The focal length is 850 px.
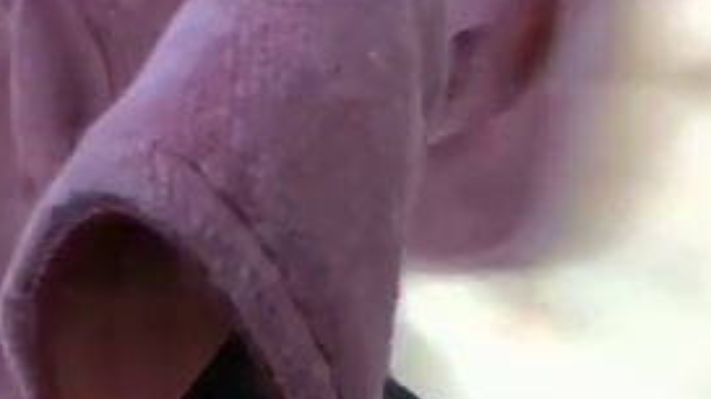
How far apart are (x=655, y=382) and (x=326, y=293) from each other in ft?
1.098

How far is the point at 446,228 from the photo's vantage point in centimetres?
44.5

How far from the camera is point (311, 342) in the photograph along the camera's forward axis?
0.074 metres

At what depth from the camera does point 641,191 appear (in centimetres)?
40.6

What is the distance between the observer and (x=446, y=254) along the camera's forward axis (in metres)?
0.448

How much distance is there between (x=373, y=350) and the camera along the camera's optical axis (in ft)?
0.275

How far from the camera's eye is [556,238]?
1.390 ft

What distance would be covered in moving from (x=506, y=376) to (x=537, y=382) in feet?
0.053

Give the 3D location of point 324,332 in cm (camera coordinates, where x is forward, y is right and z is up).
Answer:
(7.6, -0.3, -1.2)

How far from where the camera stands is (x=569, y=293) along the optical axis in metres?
0.413

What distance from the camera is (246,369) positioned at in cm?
8.6

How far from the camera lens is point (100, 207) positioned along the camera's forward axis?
7.7 cm

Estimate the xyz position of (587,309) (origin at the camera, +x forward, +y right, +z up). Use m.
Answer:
(0.406, 0.103, -0.050)

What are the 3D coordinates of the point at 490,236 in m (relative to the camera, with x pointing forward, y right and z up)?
(0.428, 0.063, -0.018)
